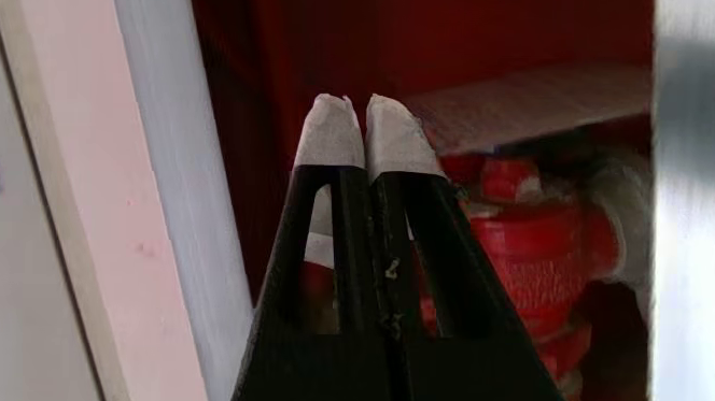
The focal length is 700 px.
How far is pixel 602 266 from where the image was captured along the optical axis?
53.3cm

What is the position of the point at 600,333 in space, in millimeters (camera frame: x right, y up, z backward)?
(223, -123, -675)

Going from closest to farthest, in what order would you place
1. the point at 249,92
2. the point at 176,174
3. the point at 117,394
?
the point at 176,174, the point at 249,92, the point at 117,394

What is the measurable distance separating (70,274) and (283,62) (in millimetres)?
300

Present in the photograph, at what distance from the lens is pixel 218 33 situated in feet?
1.53

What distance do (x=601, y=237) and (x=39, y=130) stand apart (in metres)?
0.45

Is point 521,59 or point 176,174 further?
point 521,59

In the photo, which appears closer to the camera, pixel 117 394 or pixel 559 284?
pixel 559 284

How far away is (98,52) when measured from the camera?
52.0 centimetres

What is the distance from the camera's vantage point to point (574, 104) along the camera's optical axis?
48.1 centimetres

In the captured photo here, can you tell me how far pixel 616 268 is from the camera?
0.54 m

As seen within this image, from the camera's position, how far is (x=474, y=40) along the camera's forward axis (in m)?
0.57

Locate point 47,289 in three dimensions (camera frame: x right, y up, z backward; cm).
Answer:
(-28.0, -8.0, -60.9)

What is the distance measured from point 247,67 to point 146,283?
0.23 metres

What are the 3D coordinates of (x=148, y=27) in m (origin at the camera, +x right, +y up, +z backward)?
(-0.108, 0.088, -0.341)

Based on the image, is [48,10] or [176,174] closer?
[176,174]

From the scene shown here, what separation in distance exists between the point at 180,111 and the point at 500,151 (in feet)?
0.85

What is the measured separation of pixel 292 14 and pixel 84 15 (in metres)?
0.16

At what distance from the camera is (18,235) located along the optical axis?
585 mm

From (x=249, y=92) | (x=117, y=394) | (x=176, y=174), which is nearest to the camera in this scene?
(x=176, y=174)

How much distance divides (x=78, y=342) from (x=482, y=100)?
1.388ft

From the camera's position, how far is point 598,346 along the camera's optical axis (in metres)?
0.67

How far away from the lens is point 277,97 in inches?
18.50
